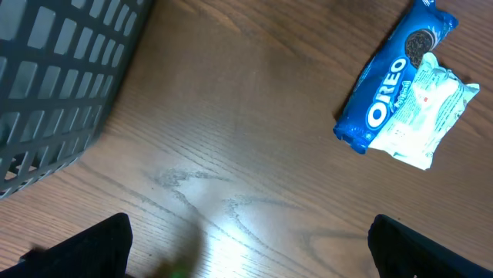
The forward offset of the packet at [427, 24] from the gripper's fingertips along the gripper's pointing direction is 9.5in.
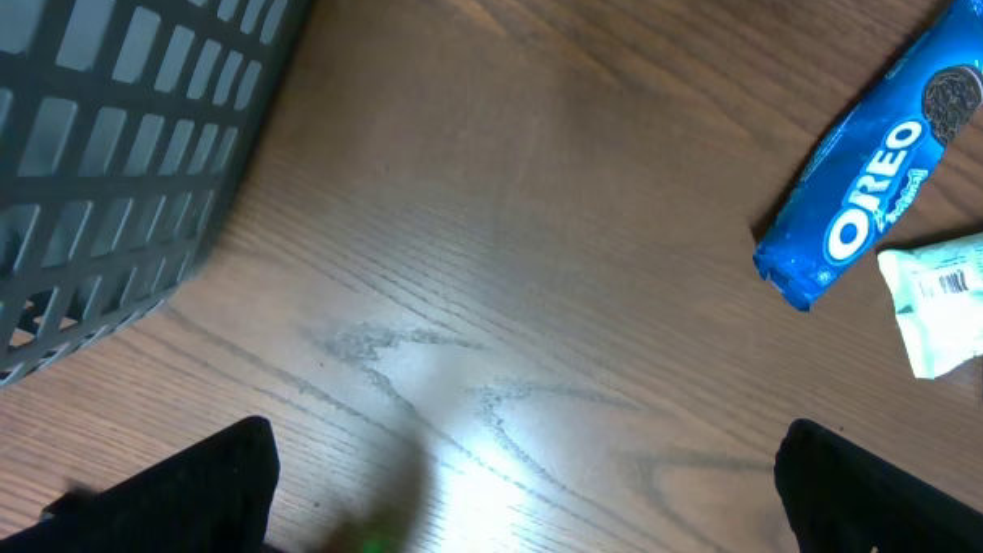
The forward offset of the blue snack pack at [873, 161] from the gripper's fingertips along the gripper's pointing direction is 8.5in.
